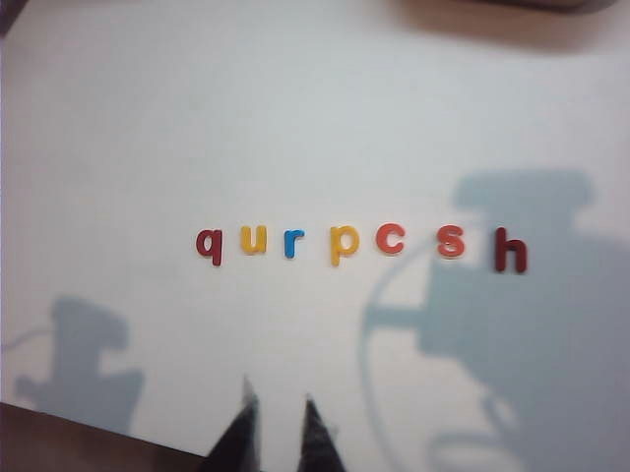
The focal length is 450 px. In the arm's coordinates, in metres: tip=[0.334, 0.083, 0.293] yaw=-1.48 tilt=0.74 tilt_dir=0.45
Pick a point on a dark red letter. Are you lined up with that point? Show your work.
Dark red letter: at (502, 245)
Spot straight below the gripper: (416, 329)
Error right in the picture: about 0.062 m
Error up in the picture: about 0.063 m
Picture right, in the arm's axes = (cos(yaw), sin(yaw)) = (cos(-1.48), sin(-1.48)) = (0.091, -0.996)
Picture up, in the arm's axes = (-sin(yaw), cos(yaw)) = (0.996, 0.091)
Move = error right * picture right + error up * picture up = 0.062 * (0.091, -0.996) + 0.063 * (0.996, 0.091) = (0.068, -0.056) m
Goal = tip + move = (0.334, 0.083) + (0.068, -0.056) = (0.402, 0.027) m
Length of the move = sqrt(0.068^2 + (-0.056)^2) = 0.088 m
Lined up (within 0.02 m)? 0.088 >= 0.02, so no
